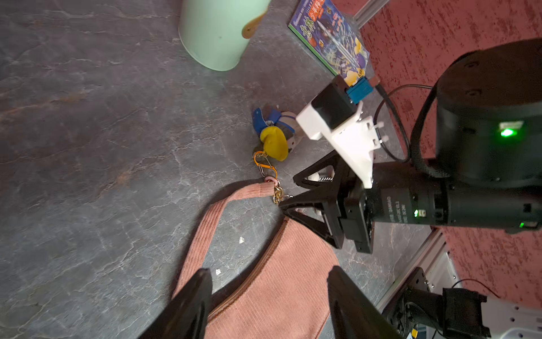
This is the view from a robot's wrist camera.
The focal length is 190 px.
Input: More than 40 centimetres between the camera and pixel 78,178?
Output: No.
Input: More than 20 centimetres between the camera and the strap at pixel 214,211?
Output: Yes.
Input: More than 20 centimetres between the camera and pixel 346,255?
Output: Yes.
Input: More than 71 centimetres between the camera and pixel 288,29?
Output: No.
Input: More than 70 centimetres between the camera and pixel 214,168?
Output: No.
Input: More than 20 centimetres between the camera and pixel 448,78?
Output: No.
